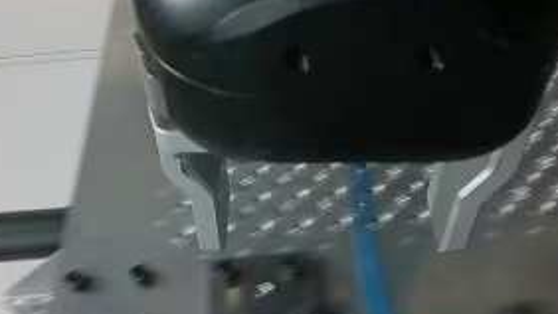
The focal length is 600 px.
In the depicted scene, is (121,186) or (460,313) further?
(121,186)

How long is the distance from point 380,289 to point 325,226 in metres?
0.045

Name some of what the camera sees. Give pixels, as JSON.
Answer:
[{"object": "blue cable", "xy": [365, 216]}]

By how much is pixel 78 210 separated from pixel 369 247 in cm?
15.3

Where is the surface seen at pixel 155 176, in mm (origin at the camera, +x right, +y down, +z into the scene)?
(-68, 11, 332)

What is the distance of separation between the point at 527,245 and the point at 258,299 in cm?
12.9

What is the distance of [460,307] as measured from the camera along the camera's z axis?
260mm

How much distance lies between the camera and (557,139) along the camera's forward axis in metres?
0.329

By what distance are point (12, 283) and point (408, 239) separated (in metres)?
0.222

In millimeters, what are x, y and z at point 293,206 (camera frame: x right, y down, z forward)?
(8, 26, 309)

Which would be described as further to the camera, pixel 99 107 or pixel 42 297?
pixel 99 107

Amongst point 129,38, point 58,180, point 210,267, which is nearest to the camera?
point 210,267

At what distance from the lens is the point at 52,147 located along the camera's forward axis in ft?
4.561

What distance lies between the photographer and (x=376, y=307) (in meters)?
0.263

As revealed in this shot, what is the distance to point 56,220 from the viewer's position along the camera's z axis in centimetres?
35.2

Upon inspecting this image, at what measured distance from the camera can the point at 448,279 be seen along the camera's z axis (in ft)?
0.887

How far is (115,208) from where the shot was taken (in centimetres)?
31.7

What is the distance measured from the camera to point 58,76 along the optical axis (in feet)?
5.140
